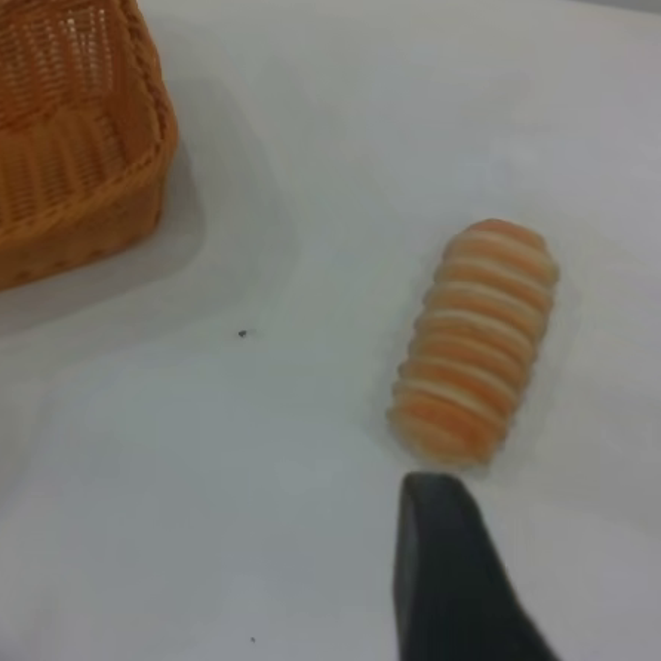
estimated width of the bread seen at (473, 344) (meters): 0.06
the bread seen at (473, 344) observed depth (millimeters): 467
